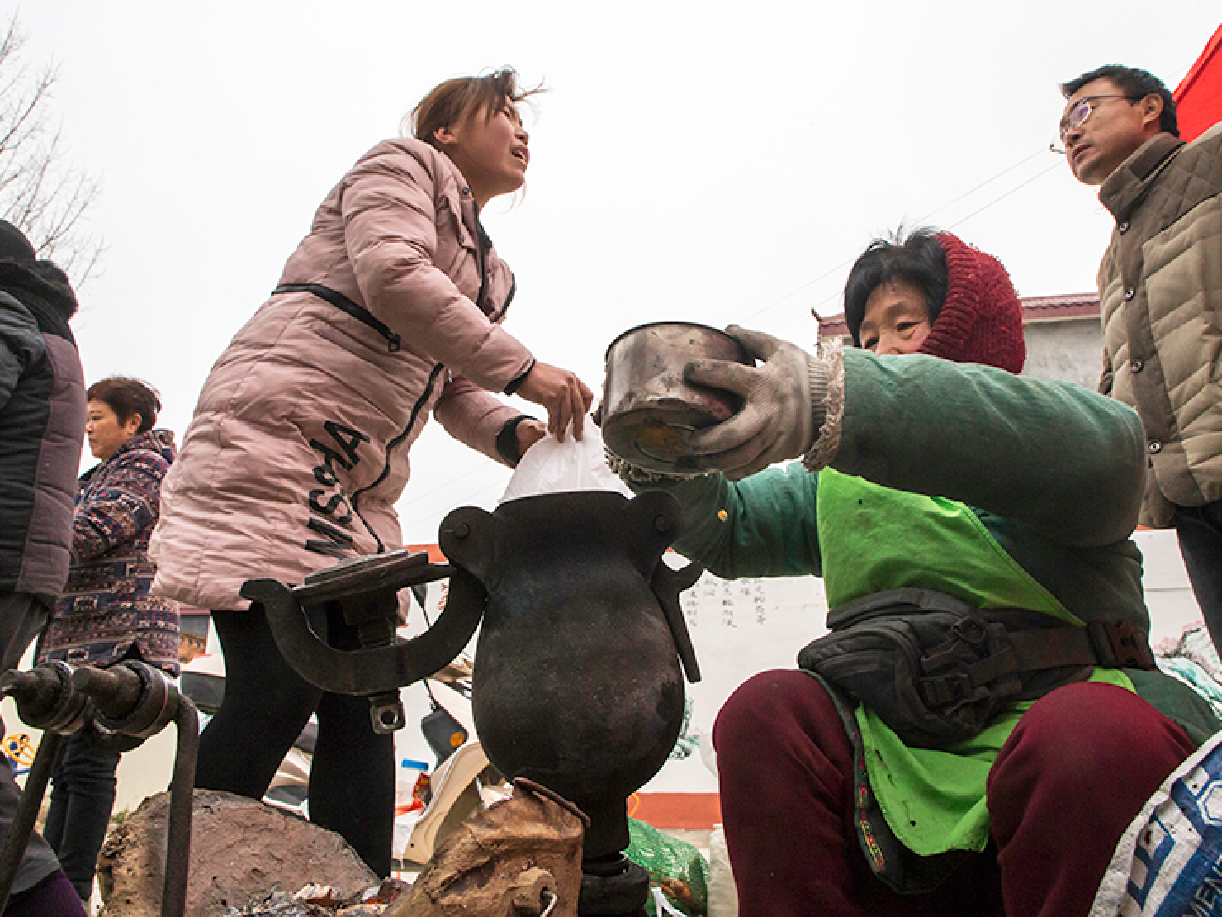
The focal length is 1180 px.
Okay, and how long is the black pouch on waist in metres?
0.4
In this picture, how far from the camera is the red knit hat in metres?
1.6
Distance of the green apron from the lens in metres?
1.4
Need to know the nearer one: the black pouch on waist or the work glove on hand seen at [763, 408].
work glove on hand
